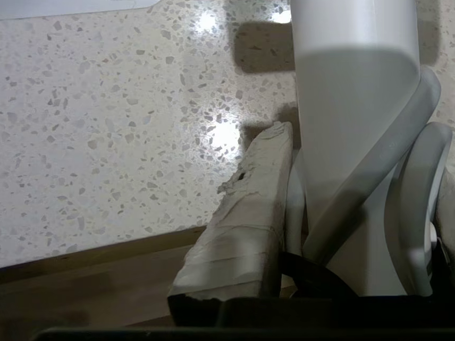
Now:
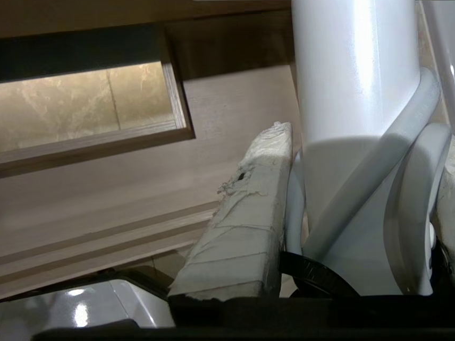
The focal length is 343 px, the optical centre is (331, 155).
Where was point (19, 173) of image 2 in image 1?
[79, 271]
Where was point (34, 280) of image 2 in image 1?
out of view
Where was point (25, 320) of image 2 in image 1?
out of view
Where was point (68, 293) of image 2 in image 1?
out of view
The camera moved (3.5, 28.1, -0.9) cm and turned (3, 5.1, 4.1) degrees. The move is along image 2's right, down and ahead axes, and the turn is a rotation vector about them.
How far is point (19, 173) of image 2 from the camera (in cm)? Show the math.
Match in image 1: (79, 271)
Lens distortion: too large to triangulate
Estimated depth ≈ 65.0 cm
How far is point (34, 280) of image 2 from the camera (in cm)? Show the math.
Match in image 1: out of view, so can't triangulate
Estimated depth ≈ 51.6 cm
